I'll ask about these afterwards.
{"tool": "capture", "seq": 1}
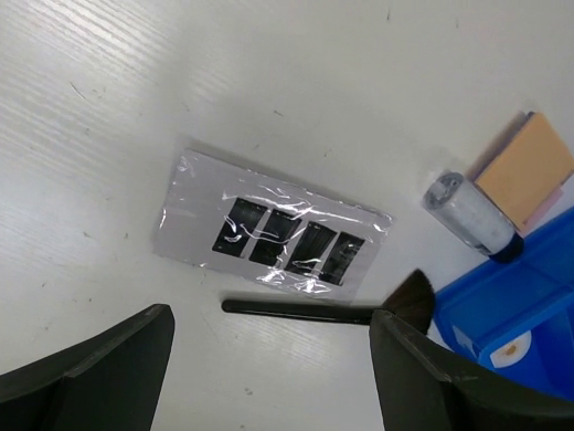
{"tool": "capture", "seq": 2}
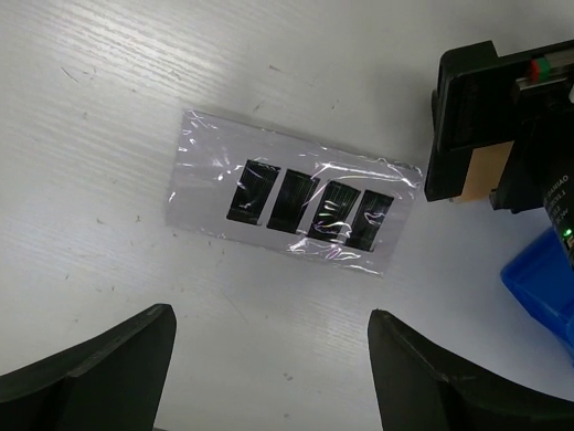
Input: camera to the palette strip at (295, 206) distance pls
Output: 308 mm
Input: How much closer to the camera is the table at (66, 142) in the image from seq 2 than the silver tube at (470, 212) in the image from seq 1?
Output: 47 mm
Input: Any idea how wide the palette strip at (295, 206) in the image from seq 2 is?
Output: 21 mm
